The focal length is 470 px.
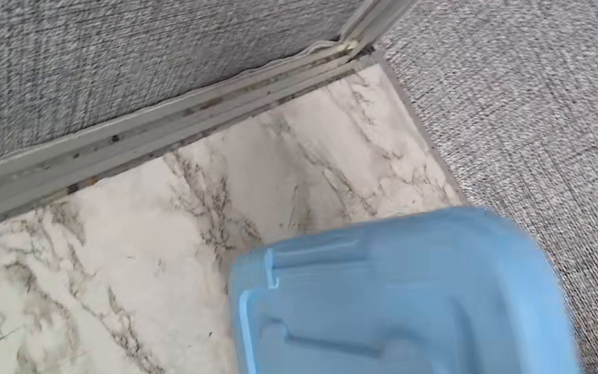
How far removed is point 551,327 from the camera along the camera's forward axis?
0.157m

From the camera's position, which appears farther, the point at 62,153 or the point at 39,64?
the point at 62,153

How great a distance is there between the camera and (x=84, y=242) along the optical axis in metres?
0.382

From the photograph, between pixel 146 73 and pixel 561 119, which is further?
pixel 561 119

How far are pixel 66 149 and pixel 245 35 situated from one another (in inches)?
8.81

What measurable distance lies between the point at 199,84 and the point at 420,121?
33.6cm

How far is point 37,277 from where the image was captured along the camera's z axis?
13.95 inches

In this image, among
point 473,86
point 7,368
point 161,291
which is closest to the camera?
point 7,368

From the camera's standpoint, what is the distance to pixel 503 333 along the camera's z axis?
16.0 cm

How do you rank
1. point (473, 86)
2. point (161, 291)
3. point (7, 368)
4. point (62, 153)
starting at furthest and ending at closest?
point (473, 86) → point (62, 153) → point (161, 291) → point (7, 368)

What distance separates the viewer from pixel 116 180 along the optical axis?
41.7 cm

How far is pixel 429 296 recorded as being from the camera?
18.5cm

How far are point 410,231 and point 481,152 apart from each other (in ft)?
1.768

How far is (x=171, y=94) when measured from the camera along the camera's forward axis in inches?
21.07

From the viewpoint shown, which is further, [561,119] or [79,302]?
[561,119]

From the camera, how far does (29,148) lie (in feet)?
1.407

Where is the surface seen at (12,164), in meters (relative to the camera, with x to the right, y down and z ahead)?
(-0.260, -0.019, 0.410)

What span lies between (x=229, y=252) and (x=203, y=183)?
70mm

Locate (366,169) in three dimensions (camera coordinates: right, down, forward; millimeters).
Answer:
(85, -19, 595)

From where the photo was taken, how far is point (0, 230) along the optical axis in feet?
1.156

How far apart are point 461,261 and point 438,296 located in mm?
17

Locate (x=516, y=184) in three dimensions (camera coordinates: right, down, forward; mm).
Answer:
(301, -1, 667)

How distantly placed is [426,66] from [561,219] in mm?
267
